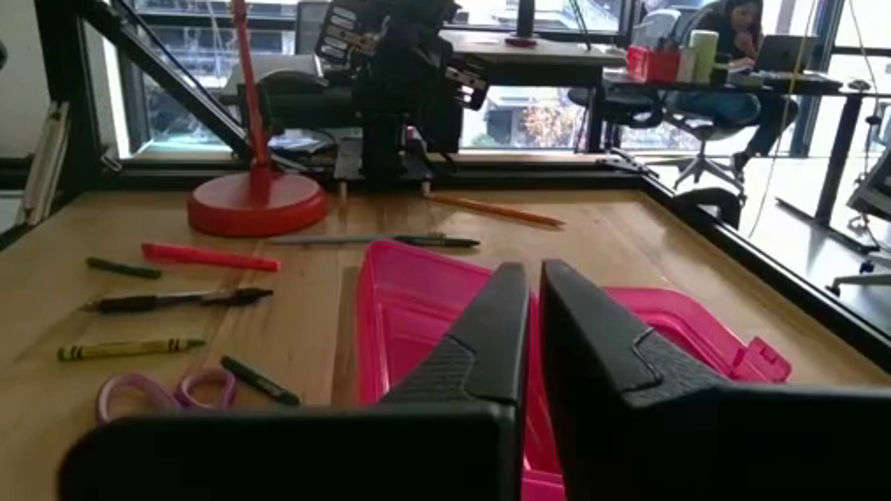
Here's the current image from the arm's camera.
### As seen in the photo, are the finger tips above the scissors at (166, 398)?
Yep

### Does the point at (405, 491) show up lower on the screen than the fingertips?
Yep

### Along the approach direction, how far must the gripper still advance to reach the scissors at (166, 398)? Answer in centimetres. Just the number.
18.6

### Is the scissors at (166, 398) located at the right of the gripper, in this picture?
Nope

